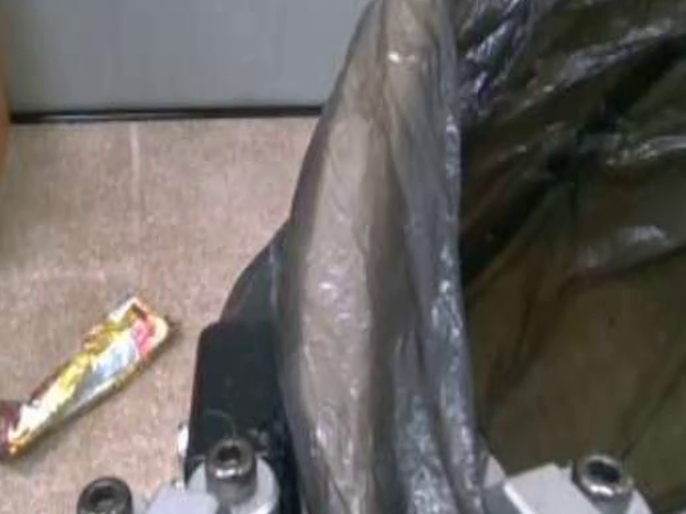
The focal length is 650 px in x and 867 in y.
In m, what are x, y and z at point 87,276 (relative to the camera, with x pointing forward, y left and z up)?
(0.739, 0.300, -0.017)

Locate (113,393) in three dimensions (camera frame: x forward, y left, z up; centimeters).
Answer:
(64.2, 23.3, -10.4)

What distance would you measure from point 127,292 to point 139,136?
0.838 feet

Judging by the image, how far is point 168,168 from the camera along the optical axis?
34.92 inches

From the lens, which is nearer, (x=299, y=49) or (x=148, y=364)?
(x=148, y=364)

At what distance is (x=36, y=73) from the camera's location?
2.865ft

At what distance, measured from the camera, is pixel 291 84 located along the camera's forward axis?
0.982 metres

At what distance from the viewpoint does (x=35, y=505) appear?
553 millimetres

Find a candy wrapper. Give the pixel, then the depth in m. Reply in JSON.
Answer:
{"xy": [81, 378], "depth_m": 0.611}

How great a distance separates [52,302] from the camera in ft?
2.306

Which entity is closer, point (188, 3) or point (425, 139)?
point (425, 139)

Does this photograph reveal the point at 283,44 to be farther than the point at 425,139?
Yes

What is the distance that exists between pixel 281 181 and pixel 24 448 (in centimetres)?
44.5

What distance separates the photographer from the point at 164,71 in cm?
91.9

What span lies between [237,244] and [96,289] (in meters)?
0.178

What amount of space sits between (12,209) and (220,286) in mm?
284

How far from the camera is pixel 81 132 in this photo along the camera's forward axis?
0.910 metres

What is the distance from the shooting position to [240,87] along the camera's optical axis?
3.164 feet
